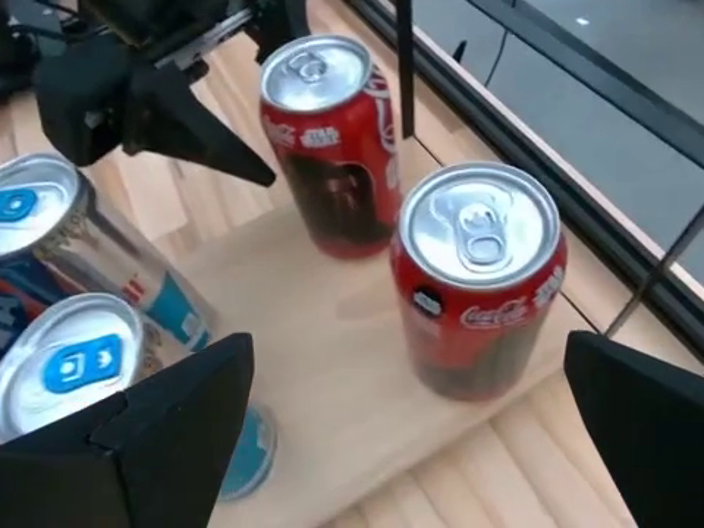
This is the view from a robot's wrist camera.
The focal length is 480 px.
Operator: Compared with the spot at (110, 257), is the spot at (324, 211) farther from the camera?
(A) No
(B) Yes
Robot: B
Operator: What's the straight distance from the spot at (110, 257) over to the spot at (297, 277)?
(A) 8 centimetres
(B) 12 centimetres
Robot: B
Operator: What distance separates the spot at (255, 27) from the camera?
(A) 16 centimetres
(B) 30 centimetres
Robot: B
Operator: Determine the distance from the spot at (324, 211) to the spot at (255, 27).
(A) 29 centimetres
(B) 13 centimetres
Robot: B
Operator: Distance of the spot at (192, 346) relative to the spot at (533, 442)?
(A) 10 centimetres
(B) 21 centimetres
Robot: B
